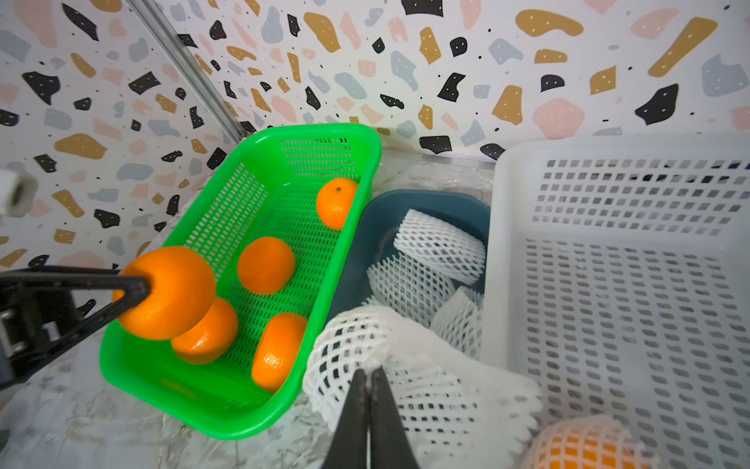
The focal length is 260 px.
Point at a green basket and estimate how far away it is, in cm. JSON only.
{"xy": [256, 201], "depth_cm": 46.4}
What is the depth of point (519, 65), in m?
0.32
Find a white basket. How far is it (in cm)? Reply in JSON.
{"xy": [615, 315], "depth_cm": 26.1}
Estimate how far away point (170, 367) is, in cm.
30.6
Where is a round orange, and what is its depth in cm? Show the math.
Pixel: (334, 201)
Edges: (325, 224), (343, 178)
Span in pixels = √((343 − 325)² + (224 − 178)²) = 49 px
Actual span ≈ 6.7 cm
Distance from the camera = focal length × actual span / span in pixels = 260 × 6.7 / 49 = 35.6 cm
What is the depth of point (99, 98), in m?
0.48
